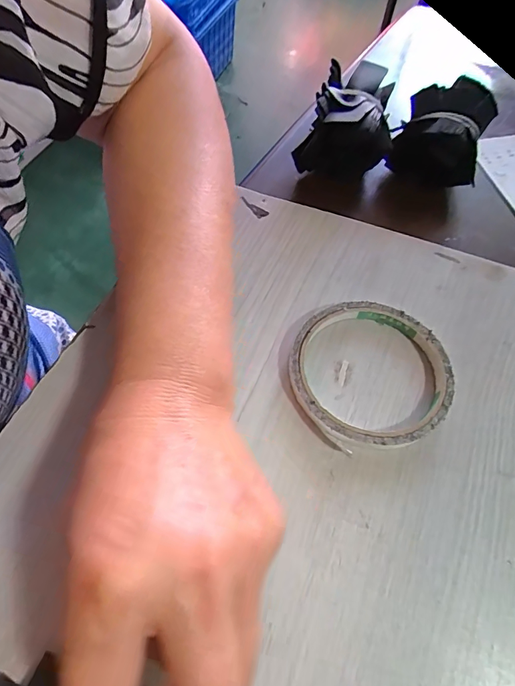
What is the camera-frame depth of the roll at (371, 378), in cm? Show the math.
Edge pixels: (288, 377), (454, 377)
Real span parallel to the image plane: about 9.4 cm
Span in pixels = 454 - 288 = 166 px
Focal length: about 410 px
Distance = focal length * real span / span in pixels = 410 * 9.4 / 166 = 23.2 cm
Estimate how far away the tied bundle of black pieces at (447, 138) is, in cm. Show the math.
Edge pixels: (463, 75), (427, 184)
Real span parallel to the image plane: about 9.0 cm
Span in pixels = sqrt((463 - 427)^2 + (184 - 75)^2) = 115 px
Distance = focal length * real span / span in pixels = 410 * 9.0 / 115 = 32.1 cm
